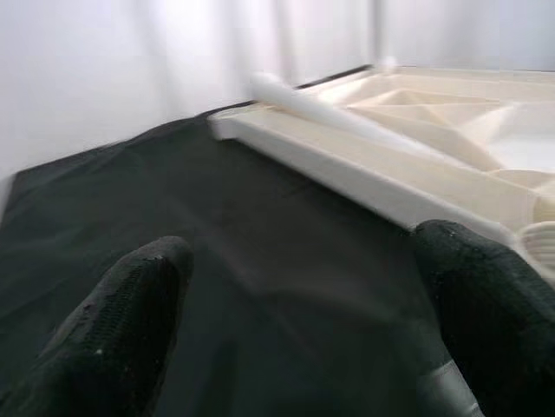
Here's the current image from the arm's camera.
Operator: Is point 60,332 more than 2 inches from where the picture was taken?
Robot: yes
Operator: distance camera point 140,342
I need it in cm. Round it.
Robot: 7 centimetres, roughly.
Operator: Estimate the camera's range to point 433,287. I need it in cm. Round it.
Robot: About 9 centimetres from the camera.
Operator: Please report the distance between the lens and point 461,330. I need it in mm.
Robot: About 74 millimetres.
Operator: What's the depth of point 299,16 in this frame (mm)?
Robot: Roughly 665 millimetres from the viewpoint.
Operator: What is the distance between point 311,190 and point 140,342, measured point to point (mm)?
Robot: Estimated: 262 millimetres.
